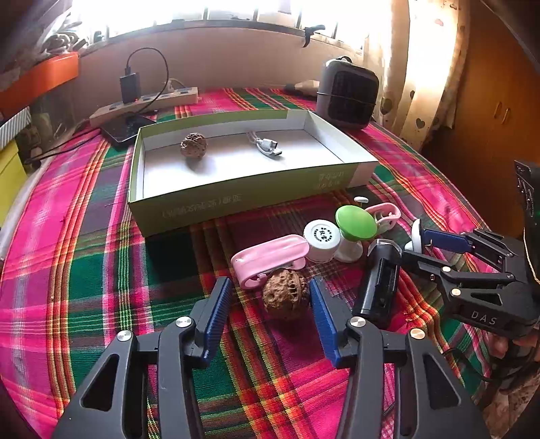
### Which is safer from a crop that removes the top part of the photo, the pink clip or the charger?
the pink clip

### If rows were numbered upward starting from the bottom edge, which of the charger or the pink clip would be in a lower-numbered row?
the pink clip

### Should the camera pan right to bring the charger to the centre of the shot?
no

### If this photo were flipped vertically, which side of the charger would the brown walnut appear on, left or right?
right

### In normalised coordinates running from -1 at the left edge to +1 at the right edge, is the phone's horizontal coordinate negative or positive?
negative

### Tap the phone on its right side, camera view. Does the phone end up closer or farther, relative to the pink clip?
farther

